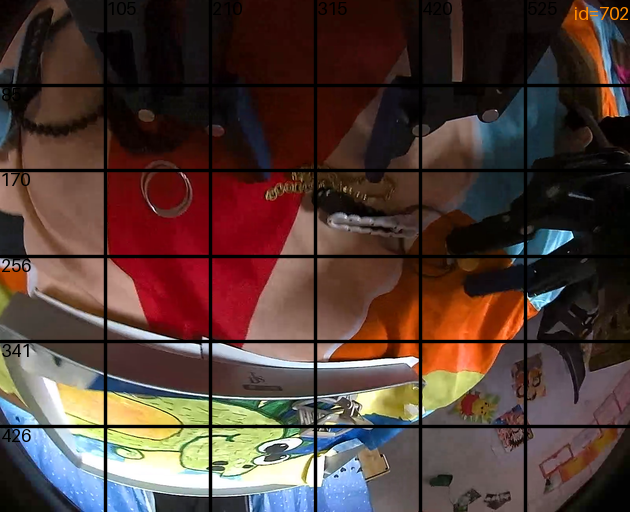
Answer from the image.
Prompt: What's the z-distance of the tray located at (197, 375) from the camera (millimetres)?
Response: 100

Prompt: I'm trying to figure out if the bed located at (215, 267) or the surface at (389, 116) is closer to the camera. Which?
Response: surface at (389, 116)

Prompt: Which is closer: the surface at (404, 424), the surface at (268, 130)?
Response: surface at (268, 130)

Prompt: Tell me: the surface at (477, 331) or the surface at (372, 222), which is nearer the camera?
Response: surface at (372, 222)

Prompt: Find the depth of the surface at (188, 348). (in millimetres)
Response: 119

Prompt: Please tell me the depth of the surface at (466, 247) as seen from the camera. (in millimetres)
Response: 117

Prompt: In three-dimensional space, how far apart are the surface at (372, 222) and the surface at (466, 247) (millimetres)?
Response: 57

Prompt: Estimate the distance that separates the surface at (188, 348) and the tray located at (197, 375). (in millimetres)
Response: 25

